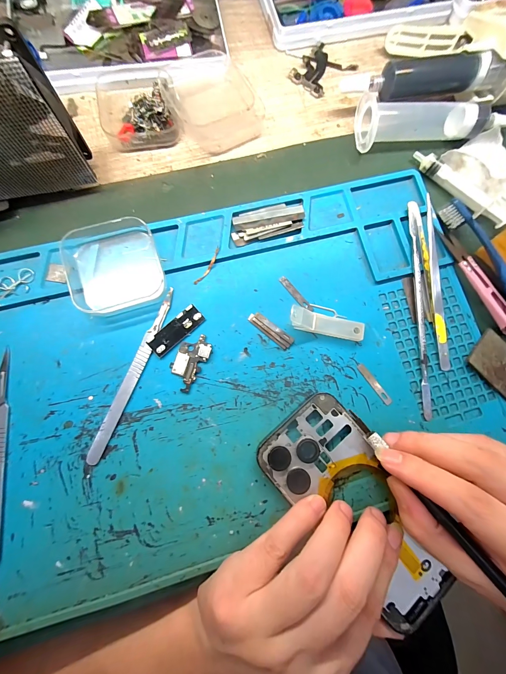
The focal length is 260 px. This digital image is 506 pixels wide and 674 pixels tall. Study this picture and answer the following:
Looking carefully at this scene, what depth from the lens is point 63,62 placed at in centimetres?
23.5

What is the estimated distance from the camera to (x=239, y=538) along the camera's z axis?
17.7cm

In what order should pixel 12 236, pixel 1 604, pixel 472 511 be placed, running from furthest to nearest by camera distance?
pixel 12 236 > pixel 1 604 > pixel 472 511

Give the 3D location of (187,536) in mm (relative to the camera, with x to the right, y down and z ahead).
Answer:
(-44, 132, 175)

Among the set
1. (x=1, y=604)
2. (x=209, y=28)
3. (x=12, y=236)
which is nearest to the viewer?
(x=1, y=604)

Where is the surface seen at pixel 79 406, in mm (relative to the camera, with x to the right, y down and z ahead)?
(-121, 49, 184)

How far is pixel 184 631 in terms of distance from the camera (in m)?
0.175

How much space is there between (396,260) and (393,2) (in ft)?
0.915

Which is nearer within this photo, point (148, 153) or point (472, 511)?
point (472, 511)

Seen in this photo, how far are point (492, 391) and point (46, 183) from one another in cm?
37.0

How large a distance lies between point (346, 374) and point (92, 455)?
7.39 inches

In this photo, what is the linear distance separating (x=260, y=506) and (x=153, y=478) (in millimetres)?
76

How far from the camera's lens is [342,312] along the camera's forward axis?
207 millimetres

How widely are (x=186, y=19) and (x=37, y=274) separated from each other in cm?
26.3

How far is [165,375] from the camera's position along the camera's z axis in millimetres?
192

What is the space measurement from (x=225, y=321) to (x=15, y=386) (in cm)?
15.2

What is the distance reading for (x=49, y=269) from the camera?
0.195m

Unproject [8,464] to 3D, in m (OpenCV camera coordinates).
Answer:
(-0.162, 0.085, 0.176)

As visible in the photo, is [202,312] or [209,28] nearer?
[202,312]

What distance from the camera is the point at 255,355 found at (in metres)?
0.199

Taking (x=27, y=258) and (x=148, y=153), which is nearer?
(x=27, y=258)

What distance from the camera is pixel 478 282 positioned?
8.23 inches

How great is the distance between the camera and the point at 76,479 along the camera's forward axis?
17.8cm
